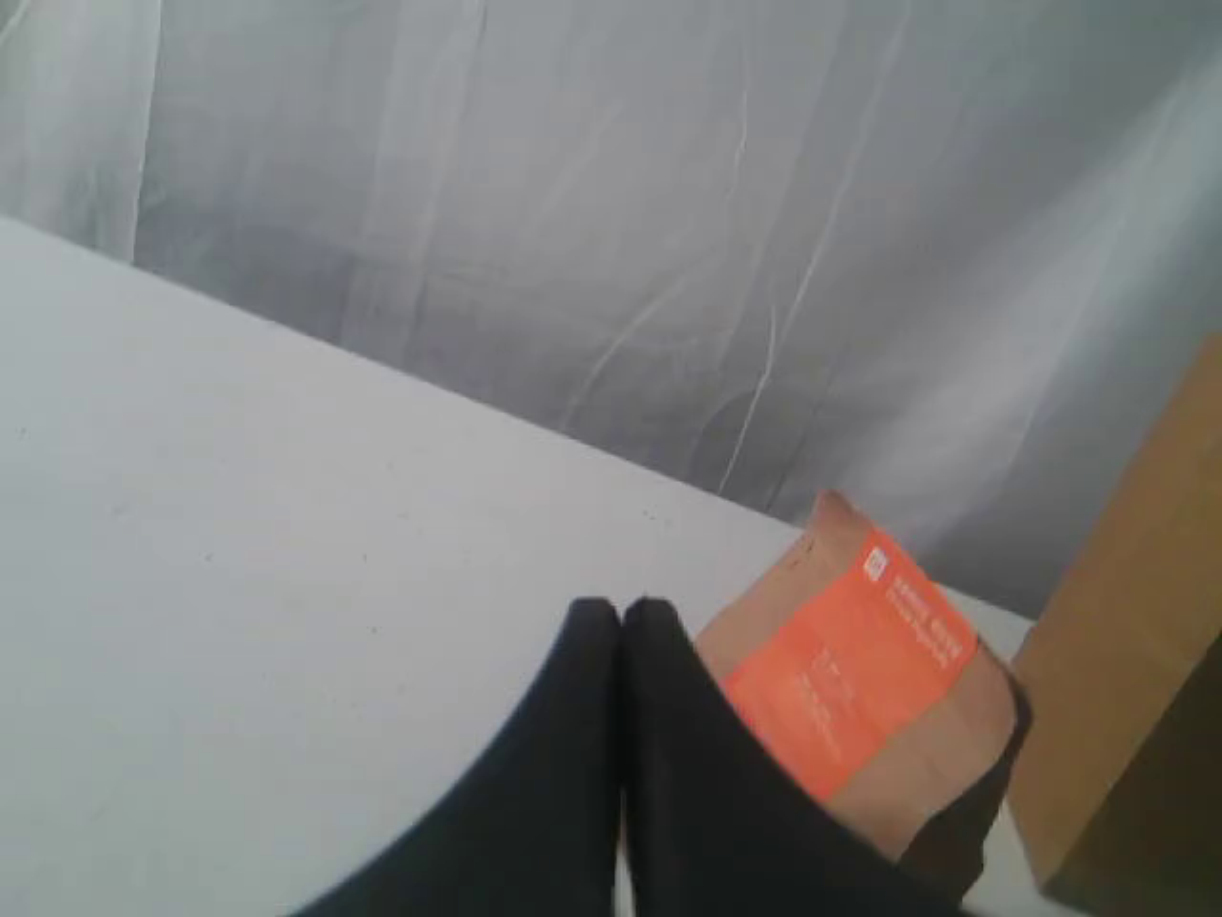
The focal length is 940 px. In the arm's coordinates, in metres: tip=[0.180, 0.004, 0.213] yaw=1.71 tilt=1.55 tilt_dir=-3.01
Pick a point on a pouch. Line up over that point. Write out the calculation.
Pouch: at (860, 677)
Where the gripper would land: below the picture
Error right in the picture ≈ 0.127 m
Error up in the picture ≈ 0.170 m
Picture right, in the arm's axes = (cos(yaw), sin(yaw)) = (cos(1.71), sin(1.71)) = (-0.139, 0.990)
Picture up, in the arm's axes = (-sin(yaw), cos(yaw)) = (-0.990, -0.139)
Move = error right × picture right + error up × picture up = 0.127 × (-0.139, 0.990) + 0.170 × (-0.990, -0.139) = (-0.186, 0.102) m
Target = tip + move = (0.180, 0.004) + (-0.186, 0.102) = (-0.006, 0.106) m
Distance to move = √((-0.186)² + 0.102²) = 0.212 m
Lined up before moving (within 0.02 m)? 0.212 ≥ 0.02, so no
